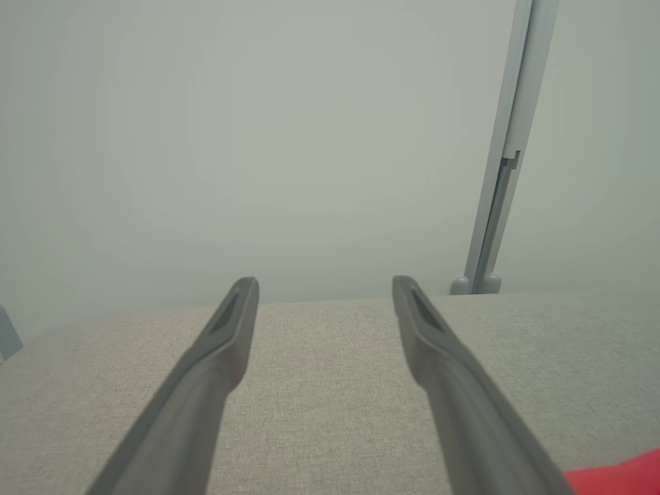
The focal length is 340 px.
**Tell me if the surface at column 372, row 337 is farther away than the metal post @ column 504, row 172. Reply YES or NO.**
NO

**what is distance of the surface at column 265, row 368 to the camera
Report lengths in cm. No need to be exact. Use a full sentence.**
The depth of the surface at column 265, row 368 is 29 cm.

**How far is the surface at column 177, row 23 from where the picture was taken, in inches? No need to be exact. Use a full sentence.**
The camera is separated from the surface at column 177, row 23 by 20 in.

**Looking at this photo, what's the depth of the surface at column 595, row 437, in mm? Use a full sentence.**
The z-distance from the camera to the surface at column 595, row 437 is 223 mm.

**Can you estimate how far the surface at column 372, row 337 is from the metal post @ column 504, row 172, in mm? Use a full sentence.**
From the metal post @ column 504, row 172 to the surface at column 372, row 337 it is 501 mm.

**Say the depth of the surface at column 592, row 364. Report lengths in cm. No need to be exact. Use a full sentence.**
Measured from the camera, the surface at column 592, row 364 is 29 cm away.

